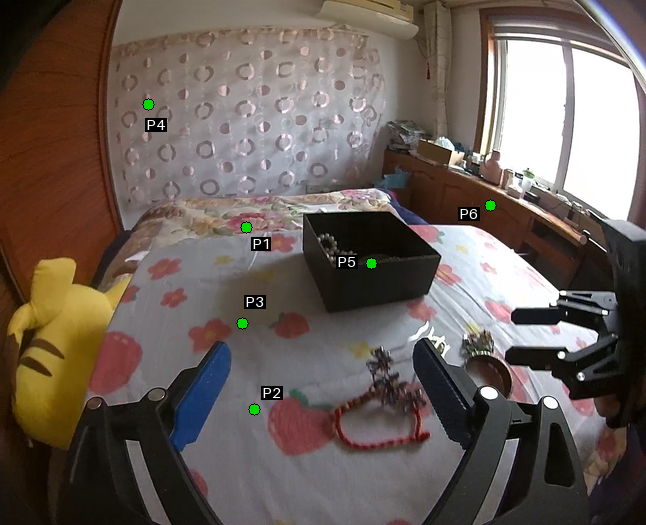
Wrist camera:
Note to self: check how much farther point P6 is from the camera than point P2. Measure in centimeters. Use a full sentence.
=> The additional distance from the camera to point P6, beyond point P2, is 106.0 cm.
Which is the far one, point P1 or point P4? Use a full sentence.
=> Of point P1 and point P4, the more remote from the camera is point P4.
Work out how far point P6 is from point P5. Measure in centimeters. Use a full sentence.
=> In the real scene, point P6 and point P5 are separated by 145.3 cm, point to point.
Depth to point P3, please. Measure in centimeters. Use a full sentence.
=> Looking through the camera, point P3 is about 22.9 cm away.
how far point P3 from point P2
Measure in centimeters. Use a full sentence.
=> Between point P3 and point P2, the distance is 9.1 cm.
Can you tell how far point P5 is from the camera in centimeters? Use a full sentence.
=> In this image, the depth of point P5 is roughly 22.4 cm.
